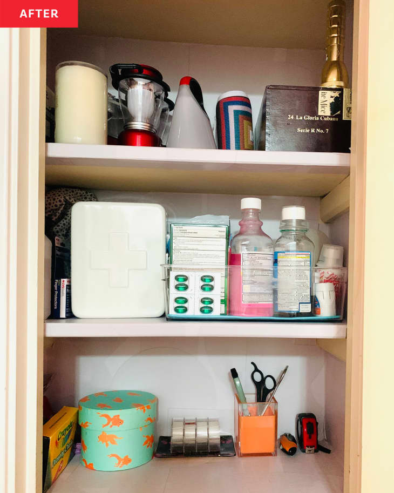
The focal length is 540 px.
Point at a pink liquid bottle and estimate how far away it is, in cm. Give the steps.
Pixel: (251, 265)
Edge pixels: (250, 197), (251, 315)
Size in pixels = sqrt((251 - 250)^2 + (315 - 197)^2) = 118 px
Real size ≈ 19.2 cm
Depth = focal length * real size / size in pixels = 540 * 19.2 / 118 = 87.9 cm
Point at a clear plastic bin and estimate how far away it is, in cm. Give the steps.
Pixel: (249, 293)
Edge pixels: (164, 291), (344, 295)
Size in pixels = sqrt((344 - 164)^2 + (295 - 291)^2) = 180 px
Real size ≈ 29.2 cm
Depth = focal length * real size / size in pixels = 540 * 29.2 / 180 = 87.6 cm
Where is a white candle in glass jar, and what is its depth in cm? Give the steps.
Pixel: (80, 103)
Edge pixels: (78, 61), (82, 142)
Size in pixels = sqrt((82 - 78)^2 + (142 - 61)^2) = 81 px
Real size ≈ 13.2 cm
Depth = focal length * real size / size in pixels = 540 * 13.2 / 81 = 88.0 cm
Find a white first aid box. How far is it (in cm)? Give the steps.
Pixel: (117, 259)
Edge pixels: (116, 316), (117, 203)
Size in pixels = sqrt((117 - 116)^2 + (316 - 203)^2) = 113 px
Real size ≈ 19.4 cm
Depth = focal length * real size / size in pixels = 540 * 19.4 / 113 = 92.7 cm
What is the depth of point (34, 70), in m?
0.799
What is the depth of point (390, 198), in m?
0.783
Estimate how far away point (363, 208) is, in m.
0.806
